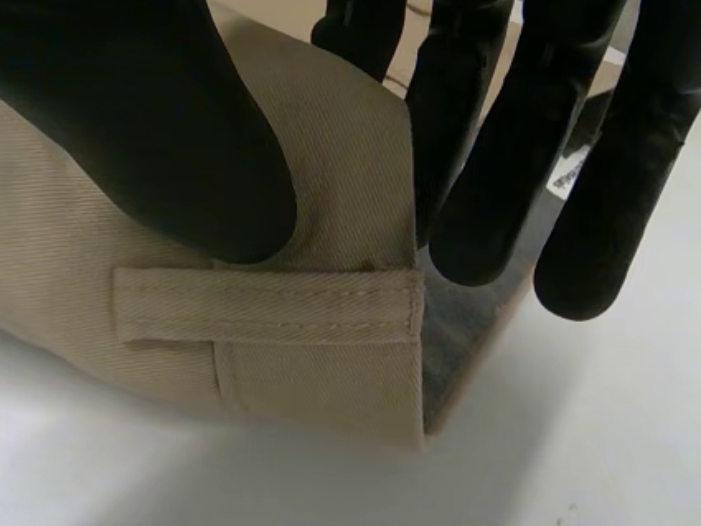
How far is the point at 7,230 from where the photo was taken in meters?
0.131

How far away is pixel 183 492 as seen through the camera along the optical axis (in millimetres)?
134

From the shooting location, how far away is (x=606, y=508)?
0.160 meters

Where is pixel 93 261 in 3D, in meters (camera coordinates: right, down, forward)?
(-0.050, 0.000, 0.129)

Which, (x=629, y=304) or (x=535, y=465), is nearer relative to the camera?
(x=535, y=465)

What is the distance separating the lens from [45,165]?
0.129 meters

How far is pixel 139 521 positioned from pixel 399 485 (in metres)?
0.058

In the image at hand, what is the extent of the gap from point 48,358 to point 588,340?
0.543 ft

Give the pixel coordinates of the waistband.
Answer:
[461, 352]

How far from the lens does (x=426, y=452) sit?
161 mm

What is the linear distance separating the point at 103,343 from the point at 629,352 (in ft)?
0.559

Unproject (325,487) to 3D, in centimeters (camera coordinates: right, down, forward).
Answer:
(-0.6, 5.1, 14.4)

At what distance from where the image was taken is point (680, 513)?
0.165 meters

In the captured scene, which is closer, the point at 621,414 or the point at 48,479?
the point at 48,479

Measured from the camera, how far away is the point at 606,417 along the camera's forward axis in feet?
0.620

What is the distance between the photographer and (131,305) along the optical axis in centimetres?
12.8
